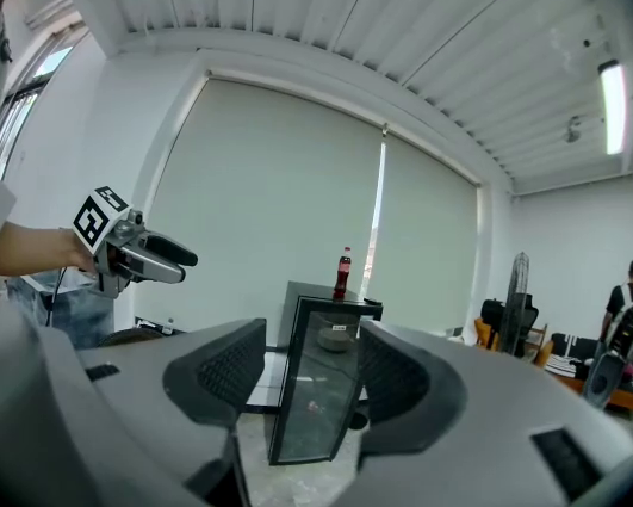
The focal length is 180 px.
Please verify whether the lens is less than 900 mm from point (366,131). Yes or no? no
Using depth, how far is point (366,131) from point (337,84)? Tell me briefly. Going straight from point (366,131) to point (337,84) covers 507 mm.
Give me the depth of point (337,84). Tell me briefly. Measured from the camera, point (337,84) is 1126 mm away.
